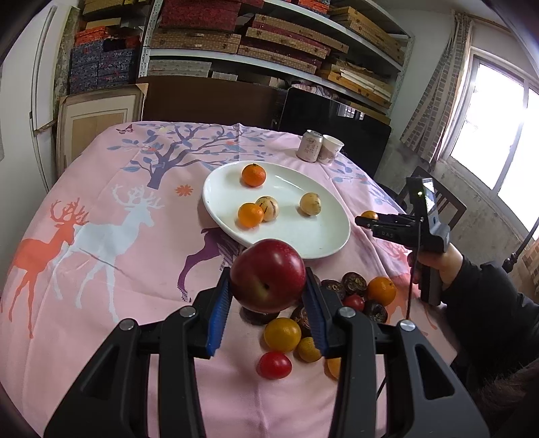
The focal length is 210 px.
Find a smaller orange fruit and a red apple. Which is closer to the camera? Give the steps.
Smaller orange fruit: at (253, 175), depth: about 37.7 cm
Red apple: at (268, 274), depth: about 9.7 cm
Comparison: 9.7 < 37.7
Closer to the camera: red apple
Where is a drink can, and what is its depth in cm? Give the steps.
Pixel: (311, 140)
Opposite edges: (300, 142), (320, 150)
Size in the image = sqrt((320 - 300)^2 + (150 - 142)^2) = 22 px
Real size: about 6.3 cm
Depth = focal length * real size / size in the image = 210 * 6.3 / 22 = 60.1 cm
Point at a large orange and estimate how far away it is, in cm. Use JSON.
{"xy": [380, 288], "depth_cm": 24.5}
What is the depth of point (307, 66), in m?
1.062
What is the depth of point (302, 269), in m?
0.105
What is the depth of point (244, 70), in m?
1.105
